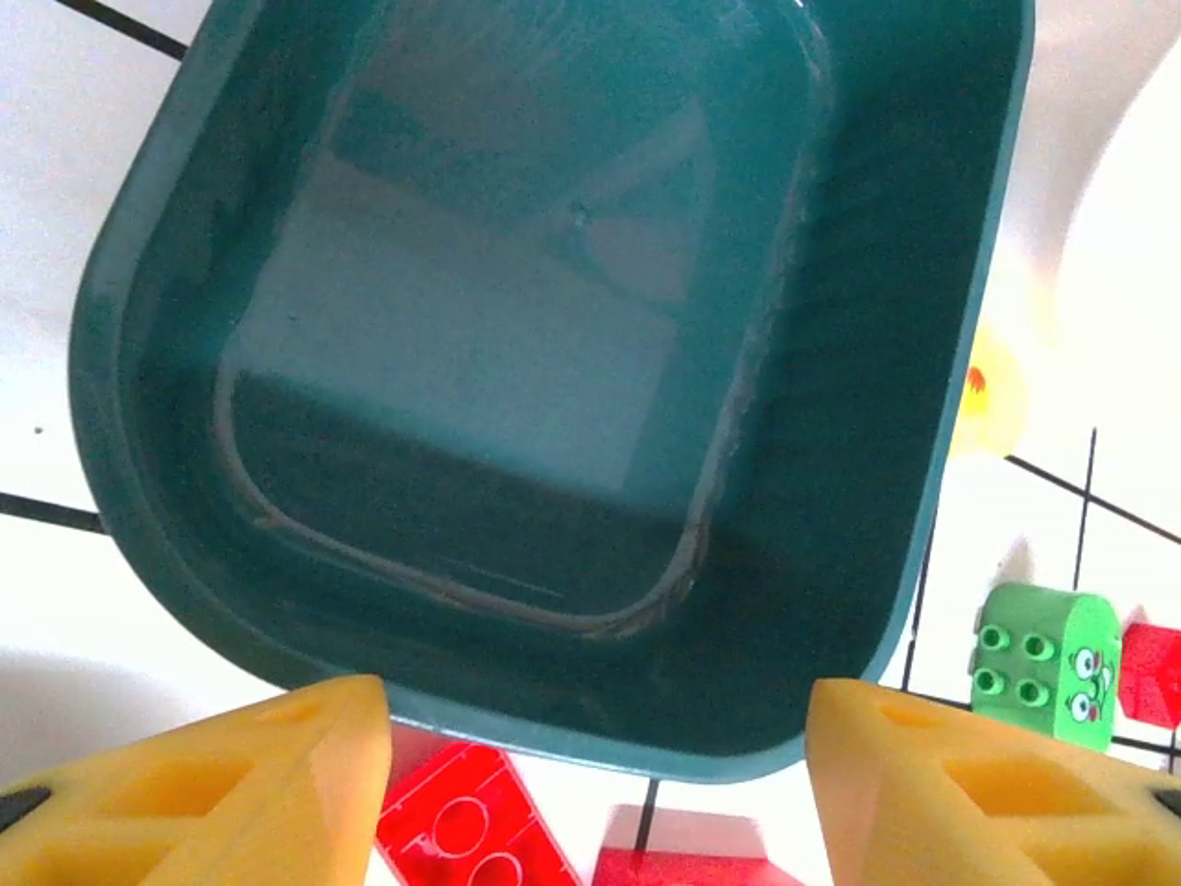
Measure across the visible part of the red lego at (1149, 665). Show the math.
Physical span ≈ 4.2 cm
Opposite edges: (1149, 624), (1149, 722)
Span in pixels = 722 - 624 = 98 px
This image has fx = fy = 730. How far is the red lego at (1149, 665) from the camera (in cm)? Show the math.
Depth = focal length · physical span / span in pixels = 730 · 4.2 / 98 = 31.3 cm
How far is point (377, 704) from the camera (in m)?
0.09
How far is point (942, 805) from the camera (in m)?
0.06
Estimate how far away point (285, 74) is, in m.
0.14
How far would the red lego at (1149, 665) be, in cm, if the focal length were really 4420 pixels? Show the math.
Depth = focal length · physical span / span in pixels = 4420 · 4.2 / 98 = 189.4 cm
